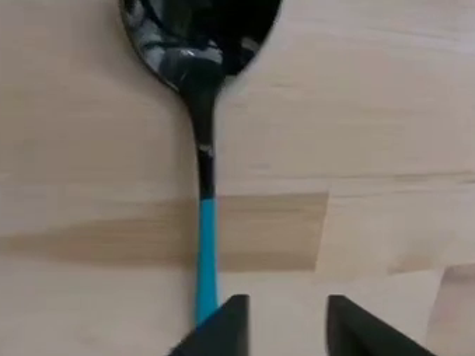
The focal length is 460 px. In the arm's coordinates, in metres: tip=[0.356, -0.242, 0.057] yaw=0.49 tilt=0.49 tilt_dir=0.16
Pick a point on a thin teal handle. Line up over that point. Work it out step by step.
Thin teal handle: pixel (206, 292)
Going straight down, the gripper lands at: (209, 227)
Offset right in the image ≈ -0.002 m
Offset up in the image ≈ -0.026 m
Image right, in the arm's axes = (cos(yaw), sin(yaw)) = (cos(0.49), sin(0.49)) = (0.882, 0.471)
Image up, in the arm's axes = (-sin(yaw), cos(yaw)) = (-0.471, 0.882)
Move = offset right × image right + offset up × image up = -0.002 × (0.882, 0.471) + (-0.026) × (-0.471, 0.882) = (0.010, -0.024) m
Goal = tip + move = (0.356, -0.242) + (0.010, -0.024) = (0.366, -0.266) m
Distance to move = √(0.010² + (-0.024)²) = 0.026 m
Lined up to begin with (within 0.02 m)? 0.026 ≥ 0.02, so no
